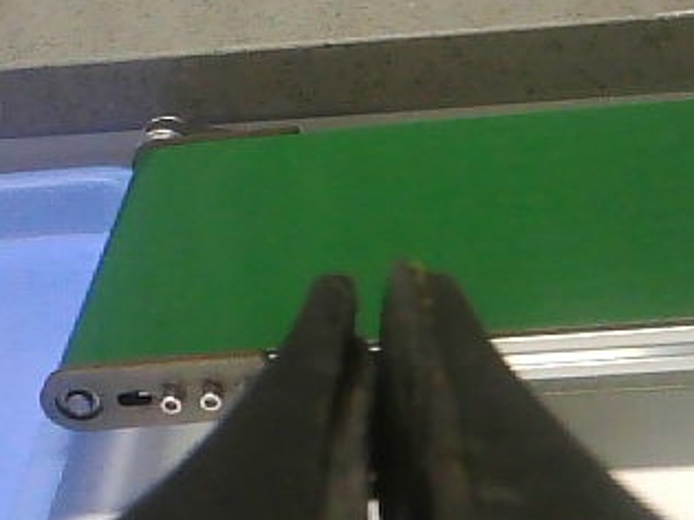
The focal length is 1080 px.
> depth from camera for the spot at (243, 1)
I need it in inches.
Estimated at 23.0 in.
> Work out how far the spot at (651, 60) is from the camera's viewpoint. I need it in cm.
53.2 cm or so.
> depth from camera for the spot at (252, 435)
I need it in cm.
8.7 cm from the camera.
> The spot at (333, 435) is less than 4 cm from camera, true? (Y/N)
N
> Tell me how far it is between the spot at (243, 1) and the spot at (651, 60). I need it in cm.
Somewhere around 22.1 cm.
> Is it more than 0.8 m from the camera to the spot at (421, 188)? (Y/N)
N
